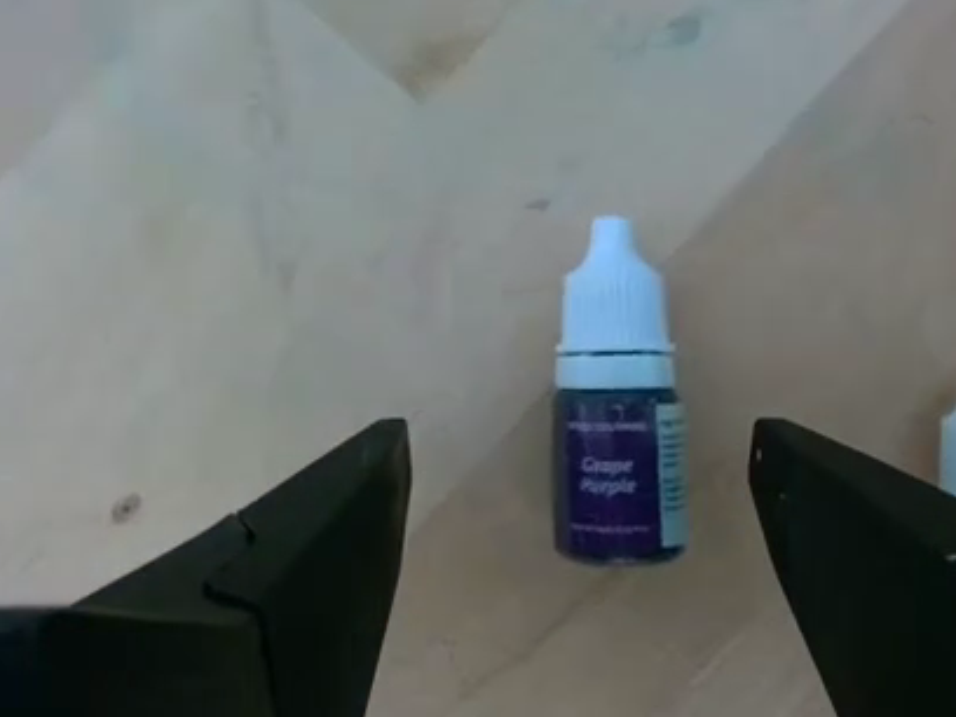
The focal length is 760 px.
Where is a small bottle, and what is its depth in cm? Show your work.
Location: (619, 413)
Endpoints: (609, 216), (622, 563)
Apparent span = √((622 − 609)² + (563 − 216)²) = 347 px
Real span ≈ 5.0 cm
Distance = focal length × real span / apparent span = 760 × 5.0 / 347 = 11.0 cm
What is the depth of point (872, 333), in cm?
12.2
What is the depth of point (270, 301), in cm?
12.9
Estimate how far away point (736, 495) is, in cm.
12.2
